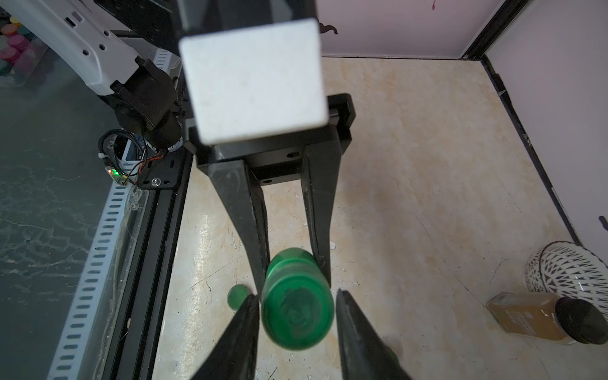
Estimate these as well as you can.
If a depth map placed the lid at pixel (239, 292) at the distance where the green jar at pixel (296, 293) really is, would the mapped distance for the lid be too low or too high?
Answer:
Too low.
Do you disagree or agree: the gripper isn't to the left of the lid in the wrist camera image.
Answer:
Agree.
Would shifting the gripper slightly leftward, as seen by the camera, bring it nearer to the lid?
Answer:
Yes.
